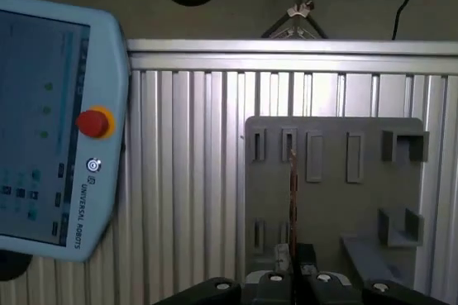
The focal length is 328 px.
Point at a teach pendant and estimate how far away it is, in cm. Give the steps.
Position in the image: (49, 127)
Edges: (64, 4), (64, 260)
Size in pixels = 260 − 4 = 256 px
Actual size ≈ 29.2 cm
Distance = focal length × actual size ÷ size in pixels = 328 × 29.2 ÷ 256 = 37.4 cm
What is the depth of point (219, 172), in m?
0.398
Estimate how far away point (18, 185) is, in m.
0.382
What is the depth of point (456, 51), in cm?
37.1
